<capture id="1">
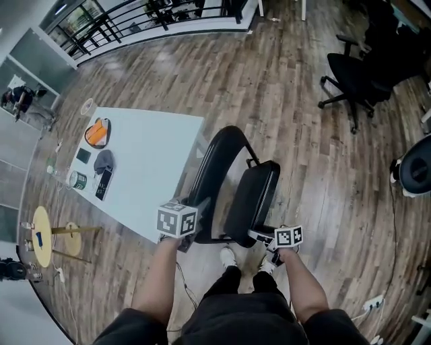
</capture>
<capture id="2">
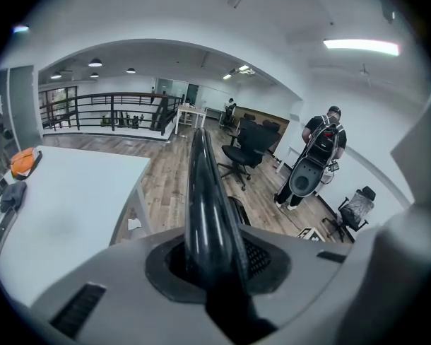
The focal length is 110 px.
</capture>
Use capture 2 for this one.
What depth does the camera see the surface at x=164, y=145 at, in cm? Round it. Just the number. 218
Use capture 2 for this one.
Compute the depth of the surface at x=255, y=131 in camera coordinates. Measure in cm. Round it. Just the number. 180
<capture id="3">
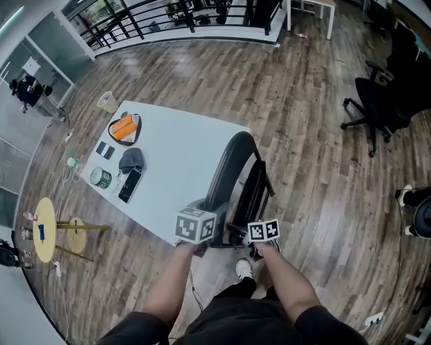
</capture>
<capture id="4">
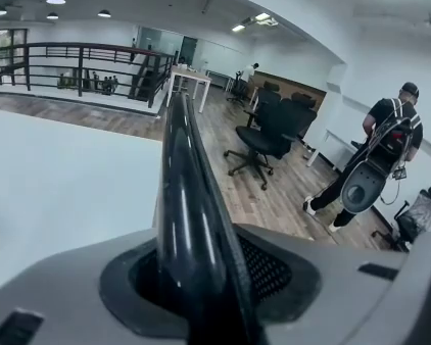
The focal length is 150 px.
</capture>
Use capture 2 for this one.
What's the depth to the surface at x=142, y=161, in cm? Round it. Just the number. 38
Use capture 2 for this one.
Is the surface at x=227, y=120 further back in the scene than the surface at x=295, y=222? Yes.
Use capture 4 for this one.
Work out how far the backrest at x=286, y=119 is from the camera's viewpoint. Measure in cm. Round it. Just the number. 173
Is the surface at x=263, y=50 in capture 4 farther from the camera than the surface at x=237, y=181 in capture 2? Yes.
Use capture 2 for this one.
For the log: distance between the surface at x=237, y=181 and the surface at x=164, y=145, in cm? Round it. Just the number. 173
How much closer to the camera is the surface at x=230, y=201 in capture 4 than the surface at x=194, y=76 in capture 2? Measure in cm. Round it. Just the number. 272
